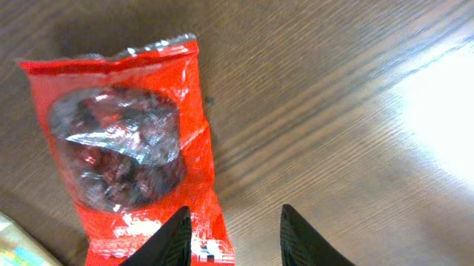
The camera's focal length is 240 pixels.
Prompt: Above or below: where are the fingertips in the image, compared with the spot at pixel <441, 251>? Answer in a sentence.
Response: The fingertips appear above the spot at pixel <441, 251> in the image.

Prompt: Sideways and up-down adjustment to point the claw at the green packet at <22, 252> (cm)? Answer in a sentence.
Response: Translate 16.1 cm left and 8.7 cm down.

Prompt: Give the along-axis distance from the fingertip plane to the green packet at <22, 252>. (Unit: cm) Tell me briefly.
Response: Roughly 5.1 cm ahead of the tips.

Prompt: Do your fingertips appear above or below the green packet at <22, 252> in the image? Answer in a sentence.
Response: In the image, the fingertips are above the green packet at <22, 252>.

